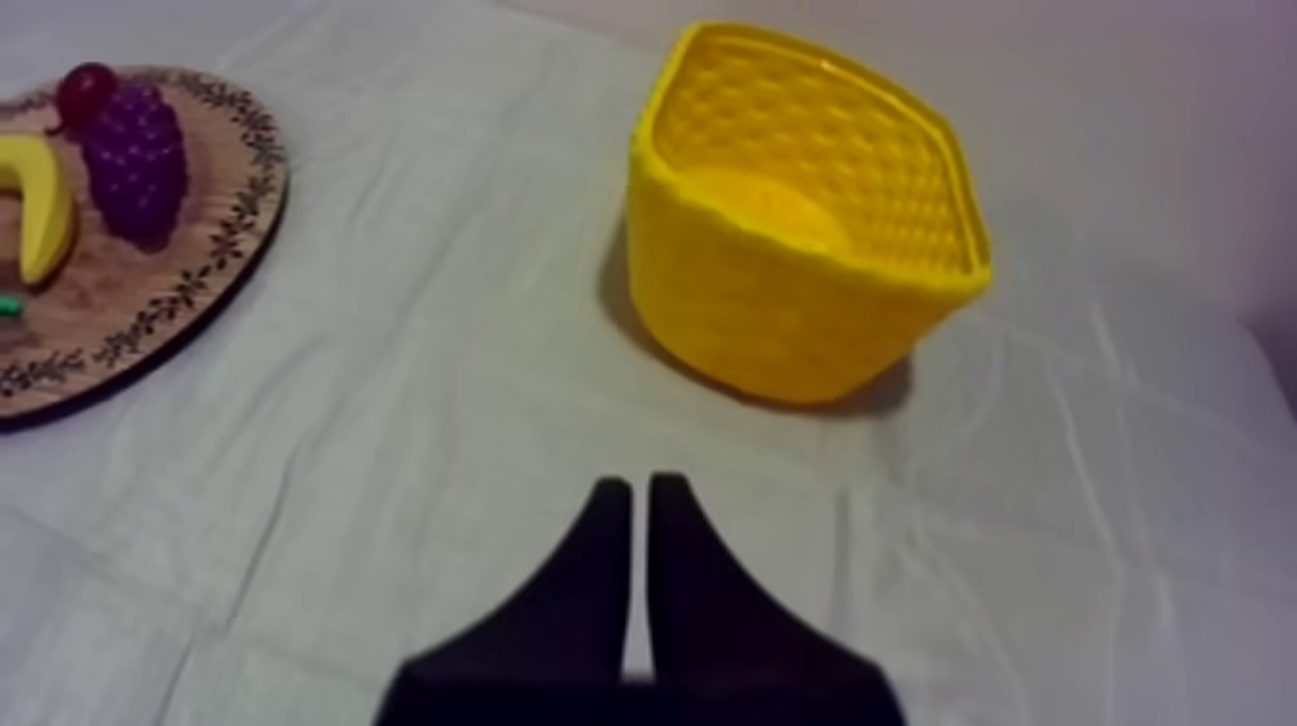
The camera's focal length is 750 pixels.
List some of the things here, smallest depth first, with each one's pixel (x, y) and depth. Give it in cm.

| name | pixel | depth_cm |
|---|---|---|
| round wooden tray | [114, 306] | 29.4 |
| yellow banana | [53, 174] | 29.5 |
| purple grape bunch | [132, 149] | 31.2 |
| red cherry | [82, 95] | 34.1 |
| yellow basket | [798, 219] | 48.7 |

